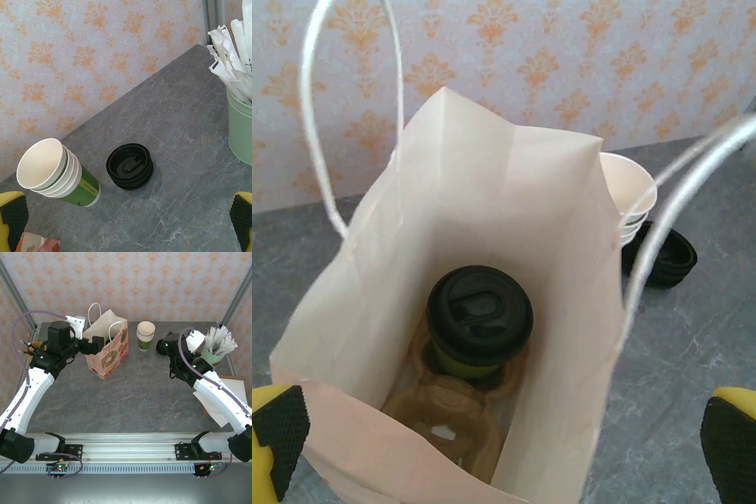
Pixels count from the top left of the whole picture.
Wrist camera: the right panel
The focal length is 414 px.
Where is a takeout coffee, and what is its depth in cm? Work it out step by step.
Pixel: (478, 320)
Edge pixels: (429, 328), (532, 313)
Span in pixels = sqrt((532 - 429)^2 + (328 - 313)^2) = 104 px
Actual span: about 8.3 cm
Depth = focal length * actual span / span in pixels = 414 * 8.3 / 104 = 33.0 cm
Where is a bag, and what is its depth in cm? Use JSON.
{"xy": [514, 200], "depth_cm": 30.0}
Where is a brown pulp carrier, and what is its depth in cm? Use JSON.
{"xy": [443, 404], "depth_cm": 35.5}
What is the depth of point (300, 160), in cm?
48.4
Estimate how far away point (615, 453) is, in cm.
40.2
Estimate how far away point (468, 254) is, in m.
0.350
